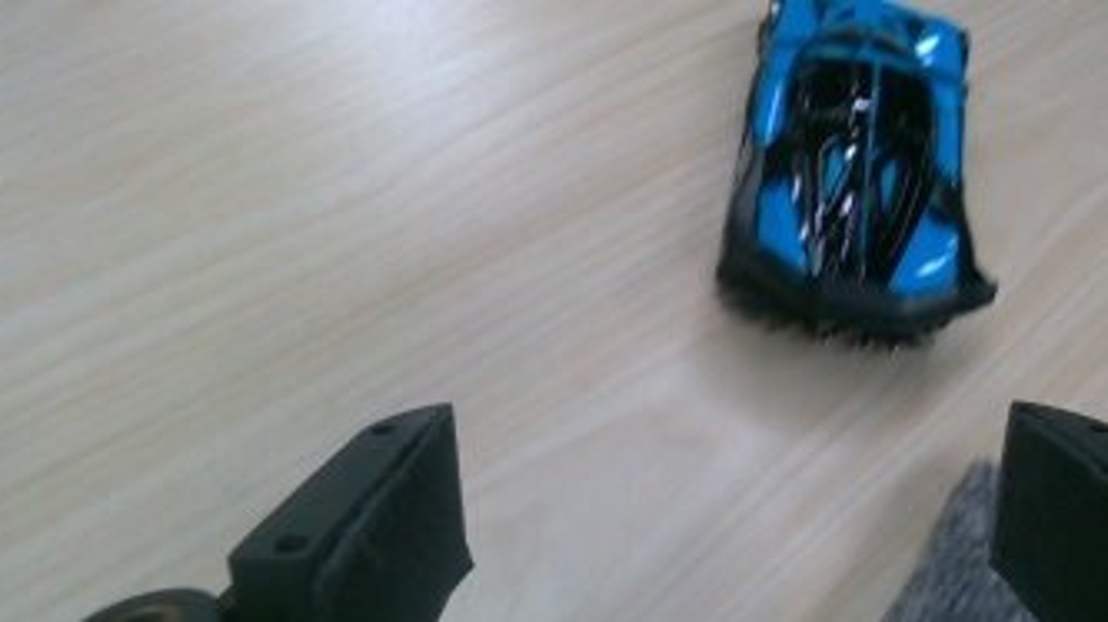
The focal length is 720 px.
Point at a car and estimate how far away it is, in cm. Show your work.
Location: (856, 157)
Opposite edges: (737, 171), (963, 171)
Apparent size = 963 - 737 = 226 px
True size ≈ 6.5 cm
Depth = focal length · true size / apparent size = 720 · 6.5 / 226 = 20.7 cm
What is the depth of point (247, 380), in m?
0.183
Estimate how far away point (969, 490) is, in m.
0.181
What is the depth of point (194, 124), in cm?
21.8
